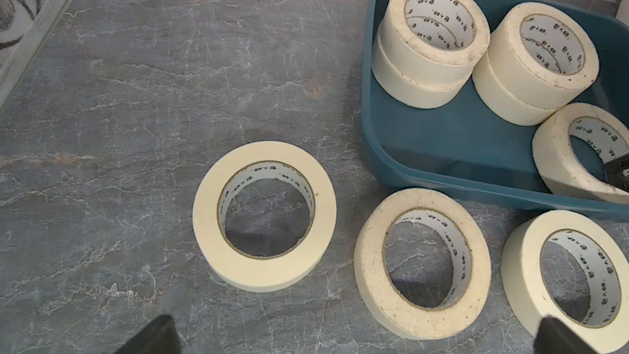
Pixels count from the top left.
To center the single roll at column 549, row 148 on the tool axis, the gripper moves 8.4 in to the right and 4.3 in down.
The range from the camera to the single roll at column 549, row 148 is 15.6 in.
